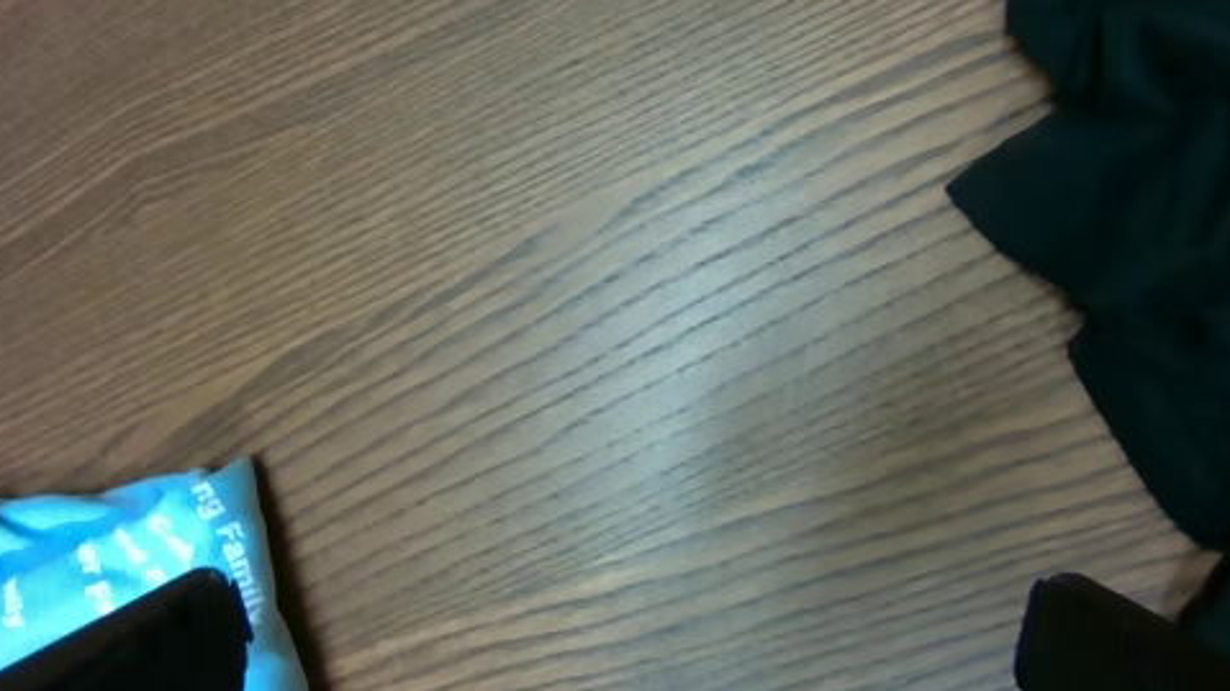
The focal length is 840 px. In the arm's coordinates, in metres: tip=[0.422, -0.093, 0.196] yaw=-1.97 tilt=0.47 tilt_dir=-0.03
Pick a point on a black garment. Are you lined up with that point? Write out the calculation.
Black garment: at (1223, 196)
Going straight down, the gripper lands at: (738, 411)
Gap right in the picture ~ 0.143 m
Gap up in the picture ~ 0.070 m
Picture right, in the arm's axes = (cos(yaw), sin(yaw)) = (cos(-1.97), sin(-1.97)) = (-0.389, -0.921)
Picture up, in the arm's axes = (-sin(yaw), cos(yaw)) = (0.921, -0.389)
Move = gap right * picture right + gap up * picture up = 0.143 * (-0.389, -0.921) + 0.070 * (0.921, -0.389) = (0.009, -0.159) m
Goal = tip + move = (0.422, -0.093) + (0.009, -0.159) = (0.431, -0.252) m
Length of the move = sqrt(0.009**2 + (-0.159)**2) = 0.159 m
Lined up (within 0.02 m)? 0.159 >= 0.02, so no
